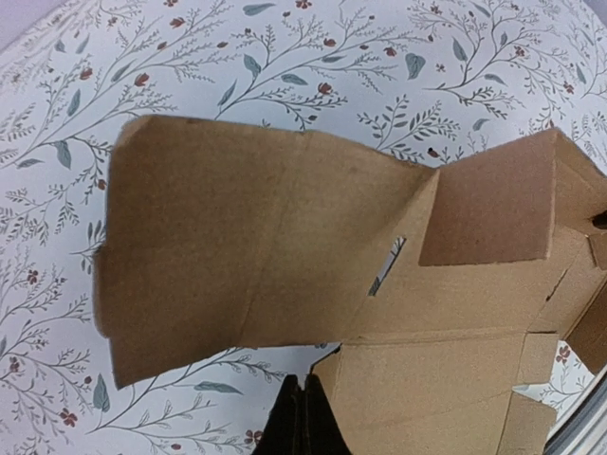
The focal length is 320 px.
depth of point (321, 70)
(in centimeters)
25.3 cm
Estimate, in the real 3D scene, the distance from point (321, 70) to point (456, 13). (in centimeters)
18.5 cm
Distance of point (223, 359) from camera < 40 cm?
Yes
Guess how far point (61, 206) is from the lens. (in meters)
0.227 m
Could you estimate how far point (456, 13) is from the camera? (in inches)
10.8 in
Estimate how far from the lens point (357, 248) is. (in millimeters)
114 mm
